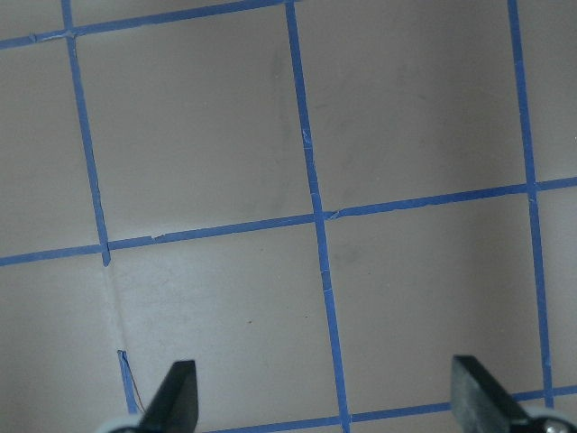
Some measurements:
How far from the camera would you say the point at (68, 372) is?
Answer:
49.2 cm
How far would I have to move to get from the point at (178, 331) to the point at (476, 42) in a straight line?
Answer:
46.2 cm
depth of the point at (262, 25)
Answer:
45.5 cm
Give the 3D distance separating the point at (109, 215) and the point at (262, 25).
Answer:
27.1 cm
